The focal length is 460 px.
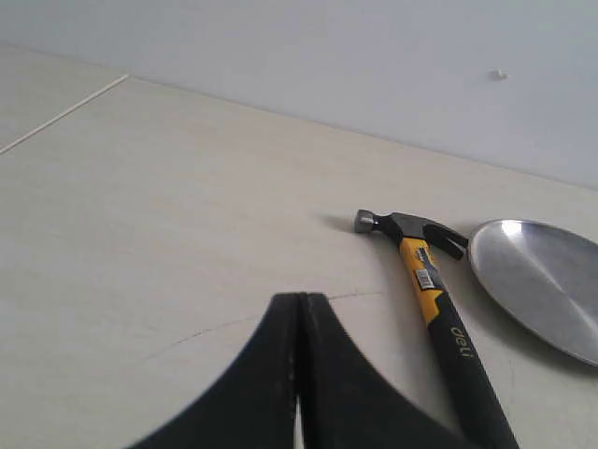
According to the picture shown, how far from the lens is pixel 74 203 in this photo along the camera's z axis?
41.9 centimetres

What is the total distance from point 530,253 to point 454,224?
3.12 inches

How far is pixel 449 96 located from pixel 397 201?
7.62 inches

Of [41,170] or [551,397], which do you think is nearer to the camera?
[551,397]

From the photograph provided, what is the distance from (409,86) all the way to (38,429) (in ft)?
1.820

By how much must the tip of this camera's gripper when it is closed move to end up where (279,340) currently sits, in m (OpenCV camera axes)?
(-0.005, -0.005, -0.030)

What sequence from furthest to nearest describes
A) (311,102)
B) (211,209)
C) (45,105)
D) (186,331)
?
(311,102), (45,105), (211,209), (186,331)

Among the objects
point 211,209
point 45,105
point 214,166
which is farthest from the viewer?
point 45,105

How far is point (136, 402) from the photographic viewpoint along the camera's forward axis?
0.907 ft

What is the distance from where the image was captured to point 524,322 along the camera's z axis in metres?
0.374

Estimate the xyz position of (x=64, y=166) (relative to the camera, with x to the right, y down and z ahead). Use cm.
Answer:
(-23.3, -3.7, 46.4)

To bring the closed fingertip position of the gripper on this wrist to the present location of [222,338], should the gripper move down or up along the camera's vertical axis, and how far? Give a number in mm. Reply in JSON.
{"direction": "down", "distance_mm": 63}

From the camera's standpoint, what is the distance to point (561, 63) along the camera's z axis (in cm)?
57.9

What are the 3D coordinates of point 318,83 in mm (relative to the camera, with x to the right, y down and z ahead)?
(29, -169, 649)

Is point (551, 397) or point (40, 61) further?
point (40, 61)

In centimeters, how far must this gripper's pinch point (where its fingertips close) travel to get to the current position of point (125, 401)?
20.6

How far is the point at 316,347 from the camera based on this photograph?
0.288 feet

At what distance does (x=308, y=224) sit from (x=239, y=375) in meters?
0.383

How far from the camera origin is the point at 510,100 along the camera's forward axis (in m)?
0.616

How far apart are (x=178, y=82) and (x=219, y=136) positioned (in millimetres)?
158

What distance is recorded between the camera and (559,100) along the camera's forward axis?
0.605m

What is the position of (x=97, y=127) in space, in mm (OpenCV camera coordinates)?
(-235, -89, 544)

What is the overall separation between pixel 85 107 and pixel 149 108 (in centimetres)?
7.6

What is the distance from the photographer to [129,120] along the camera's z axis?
57.5 centimetres

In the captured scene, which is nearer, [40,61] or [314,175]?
[314,175]

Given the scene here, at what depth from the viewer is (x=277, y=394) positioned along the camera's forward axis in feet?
0.236

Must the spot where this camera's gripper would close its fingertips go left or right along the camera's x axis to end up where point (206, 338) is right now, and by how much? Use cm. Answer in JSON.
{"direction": "left", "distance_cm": 6.6}
